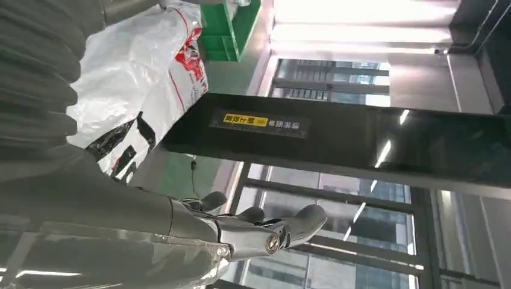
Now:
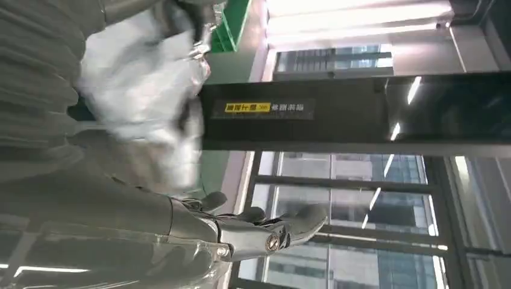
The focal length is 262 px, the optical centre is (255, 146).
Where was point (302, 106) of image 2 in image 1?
[297, 125]
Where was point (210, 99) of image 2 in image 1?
[210, 107]
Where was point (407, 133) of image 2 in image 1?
[391, 162]
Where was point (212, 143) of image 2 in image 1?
[208, 151]
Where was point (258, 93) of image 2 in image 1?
[257, 107]
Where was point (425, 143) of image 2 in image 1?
[406, 174]
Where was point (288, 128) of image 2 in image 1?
[282, 145]
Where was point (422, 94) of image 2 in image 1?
[409, 127]
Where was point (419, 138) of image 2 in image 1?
[401, 168]
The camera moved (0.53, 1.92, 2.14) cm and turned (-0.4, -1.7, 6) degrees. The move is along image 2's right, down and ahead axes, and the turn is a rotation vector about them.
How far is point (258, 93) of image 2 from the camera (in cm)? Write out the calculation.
Same point in image 1: (257, 107)
Lens distortion: small
With the camera's turn undone = (257, 107) rotated by (0.4, 1.7, -6) degrees = (261, 105)
Disparity in y = 105 - 93 = 12 px
Pixels from centre = 105 - 146 = -41 px
Depth = (focal length * move down - pixels from centre * move ahead) / disparity = (262 * 1.92 - (-41) * 2.14) / 12 = (503.04 - (-87.74)) / 12 = 590.78 / 12 = 49.2 cm
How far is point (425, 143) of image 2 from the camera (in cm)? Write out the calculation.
Same point in image 1: (406, 174)
Lens distortion: small
With the camera's turn undone = (406, 174) rotated by (0.4, 1.7, -6) degrees = (419, 156)
Disparity in y = 156 - 143 = 13 px
Pixels from centre = 156 - 146 = 10 px
Depth = (focal length * move down - pixels from centre * move ahead) / disparity = (262 * 1.92 - 10 * 2.14) / 13 = (503.04 - 21.4) / 13 = 481.64 / 13 = 37.0 cm
